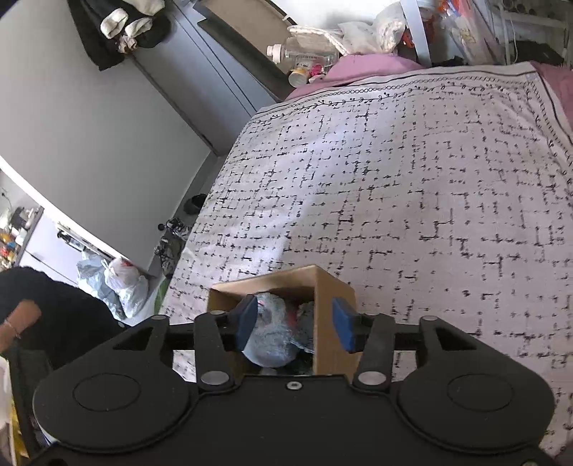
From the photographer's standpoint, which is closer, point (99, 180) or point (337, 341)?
point (337, 341)

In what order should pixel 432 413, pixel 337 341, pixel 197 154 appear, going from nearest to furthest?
pixel 432 413 → pixel 337 341 → pixel 197 154

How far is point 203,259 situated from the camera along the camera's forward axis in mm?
482

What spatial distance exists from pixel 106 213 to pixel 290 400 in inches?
56.08

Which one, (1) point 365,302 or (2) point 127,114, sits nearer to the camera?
(1) point 365,302

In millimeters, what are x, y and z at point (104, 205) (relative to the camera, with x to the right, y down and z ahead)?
(-954, -155, 1091)

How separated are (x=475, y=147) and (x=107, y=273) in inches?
60.30

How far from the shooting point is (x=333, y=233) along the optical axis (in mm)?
367

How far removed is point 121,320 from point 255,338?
1.448 meters

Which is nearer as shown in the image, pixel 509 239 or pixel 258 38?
pixel 509 239

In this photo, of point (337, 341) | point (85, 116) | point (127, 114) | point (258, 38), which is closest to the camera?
point (337, 341)

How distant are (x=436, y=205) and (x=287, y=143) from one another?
1.133 ft

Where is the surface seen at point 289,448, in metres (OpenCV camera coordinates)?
(-0.001, 0.038, 0.037)

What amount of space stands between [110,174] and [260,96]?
87.3 cm

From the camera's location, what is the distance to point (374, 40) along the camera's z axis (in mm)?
596

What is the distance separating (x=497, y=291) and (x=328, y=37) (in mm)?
734

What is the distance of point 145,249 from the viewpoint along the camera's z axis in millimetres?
1311

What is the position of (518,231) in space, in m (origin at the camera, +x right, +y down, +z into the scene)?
(0.261, -0.006, 0.230)

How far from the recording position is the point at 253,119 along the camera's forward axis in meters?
0.689

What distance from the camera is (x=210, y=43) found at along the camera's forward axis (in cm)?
97.7

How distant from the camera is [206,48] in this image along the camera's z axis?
3.293 feet

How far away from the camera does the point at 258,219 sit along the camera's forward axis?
46.9 centimetres

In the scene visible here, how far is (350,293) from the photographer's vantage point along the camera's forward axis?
10.57 inches
